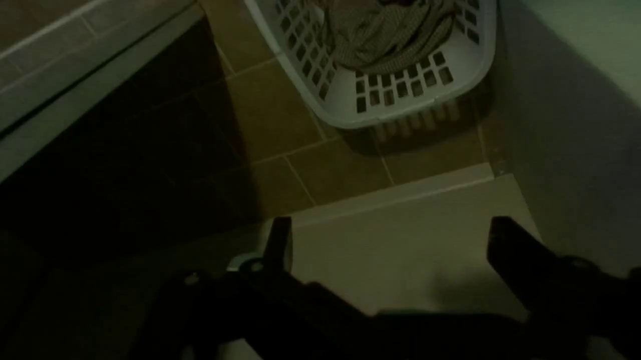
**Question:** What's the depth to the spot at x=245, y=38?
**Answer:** ~72.5 centimetres

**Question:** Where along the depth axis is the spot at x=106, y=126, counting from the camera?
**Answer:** ~86.5 centimetres

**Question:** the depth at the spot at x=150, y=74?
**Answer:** ~77.4 centimetres

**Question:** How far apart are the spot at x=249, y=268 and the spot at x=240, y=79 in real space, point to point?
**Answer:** ~72.8 centimetres

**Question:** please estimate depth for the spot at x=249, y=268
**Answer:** ~11.4 centimetres

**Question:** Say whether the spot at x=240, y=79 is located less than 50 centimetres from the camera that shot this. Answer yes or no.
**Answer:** no

